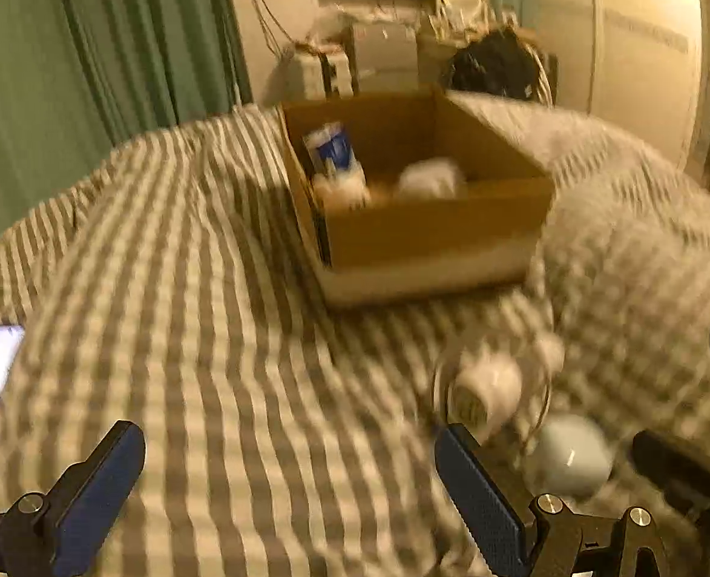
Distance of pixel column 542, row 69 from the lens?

about 137.3 cm

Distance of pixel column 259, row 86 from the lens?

about 203.7 cm

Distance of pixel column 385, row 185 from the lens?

about 42.6 cm

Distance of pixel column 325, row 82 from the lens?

about 176.4 cm

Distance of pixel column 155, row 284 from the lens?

about 21.4 cm

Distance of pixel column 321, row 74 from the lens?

about 172.5 cm

